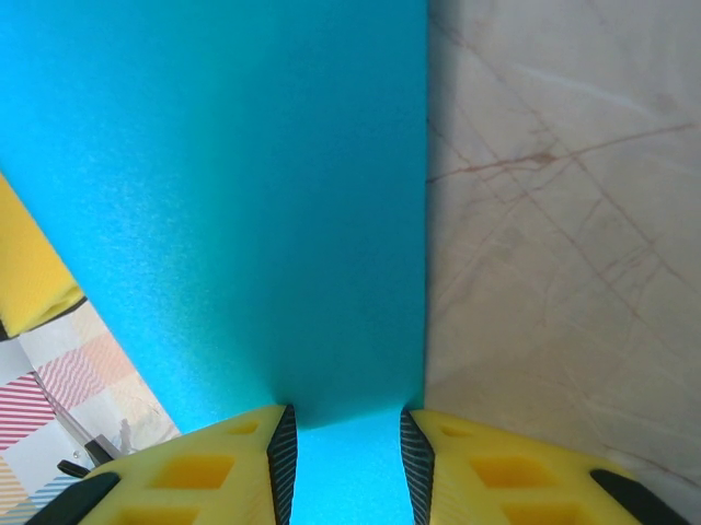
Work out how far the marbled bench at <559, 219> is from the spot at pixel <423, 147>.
0.021 m
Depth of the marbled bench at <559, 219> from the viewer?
0.054 m
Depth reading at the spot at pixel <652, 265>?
0.050 m
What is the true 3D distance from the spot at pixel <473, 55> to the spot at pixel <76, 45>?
0.067 m
